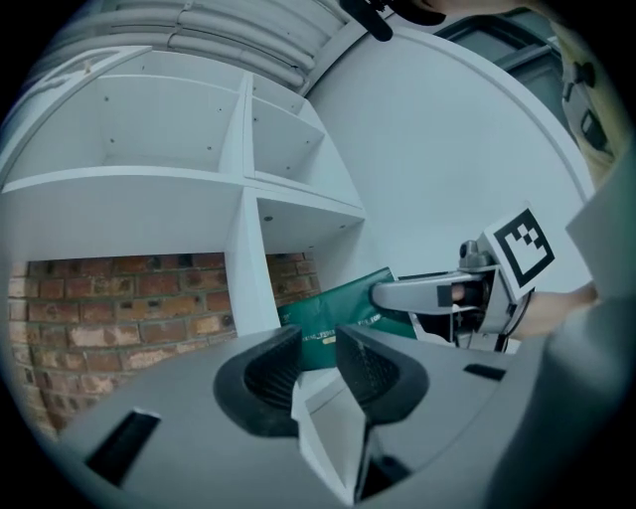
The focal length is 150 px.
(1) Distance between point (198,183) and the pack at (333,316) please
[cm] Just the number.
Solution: 21.9
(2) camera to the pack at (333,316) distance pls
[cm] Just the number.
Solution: 16.1
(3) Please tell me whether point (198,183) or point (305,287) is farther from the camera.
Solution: point (305,287)
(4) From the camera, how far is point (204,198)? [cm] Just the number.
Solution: 16.0
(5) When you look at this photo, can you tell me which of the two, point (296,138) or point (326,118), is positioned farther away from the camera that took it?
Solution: point (326,118)
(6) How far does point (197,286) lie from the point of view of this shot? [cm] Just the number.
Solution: 32.0
